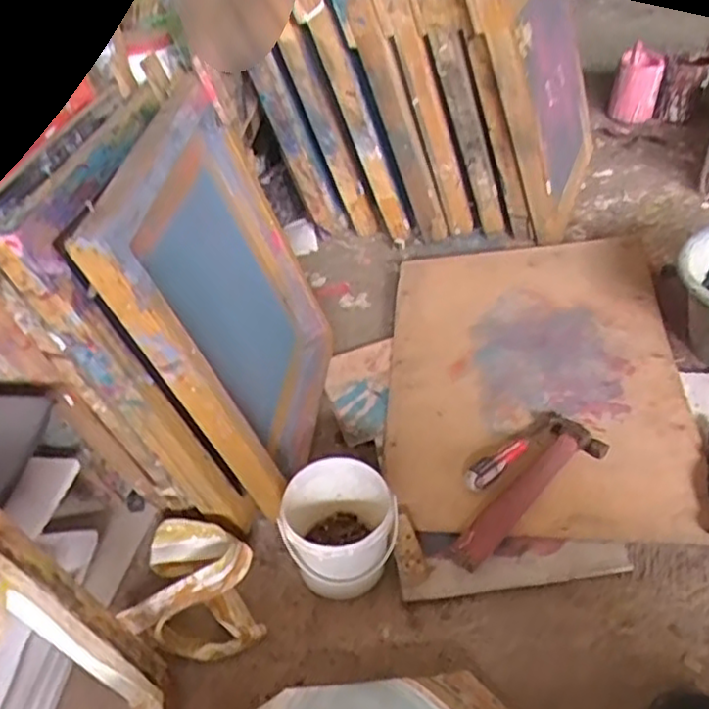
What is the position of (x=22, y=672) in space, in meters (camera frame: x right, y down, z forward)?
(-0.339, 0.324, 0.712)

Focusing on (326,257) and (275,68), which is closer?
(275,68)

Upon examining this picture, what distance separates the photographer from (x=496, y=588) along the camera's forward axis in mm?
801

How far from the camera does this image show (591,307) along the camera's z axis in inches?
41.92

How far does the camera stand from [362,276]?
1.221 meters

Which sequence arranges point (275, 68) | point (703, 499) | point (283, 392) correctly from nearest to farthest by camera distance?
point (703, 499) → point (283, 392) → point (275, 68)

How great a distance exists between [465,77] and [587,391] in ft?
1.668

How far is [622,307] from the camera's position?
3.573ft

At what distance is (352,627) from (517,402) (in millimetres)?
376

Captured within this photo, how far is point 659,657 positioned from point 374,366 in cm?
52.4

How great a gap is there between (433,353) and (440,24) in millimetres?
482

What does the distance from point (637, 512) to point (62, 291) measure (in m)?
0.686

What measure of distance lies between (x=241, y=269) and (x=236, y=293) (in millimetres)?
38

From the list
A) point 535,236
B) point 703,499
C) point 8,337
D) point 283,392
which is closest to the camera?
point 8,337

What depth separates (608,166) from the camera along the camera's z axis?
1418mm

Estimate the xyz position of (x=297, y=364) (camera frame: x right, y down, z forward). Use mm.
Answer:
(-84, 15, 1029)

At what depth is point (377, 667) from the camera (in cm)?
76.3

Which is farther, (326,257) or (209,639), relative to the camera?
(326,257)

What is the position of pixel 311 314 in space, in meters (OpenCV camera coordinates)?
(-0.063, -0.059, 1.042)

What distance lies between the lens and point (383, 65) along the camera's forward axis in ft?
3.469

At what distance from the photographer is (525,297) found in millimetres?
1114

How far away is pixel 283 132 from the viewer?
1160 millimetres

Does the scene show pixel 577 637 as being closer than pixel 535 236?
Yes
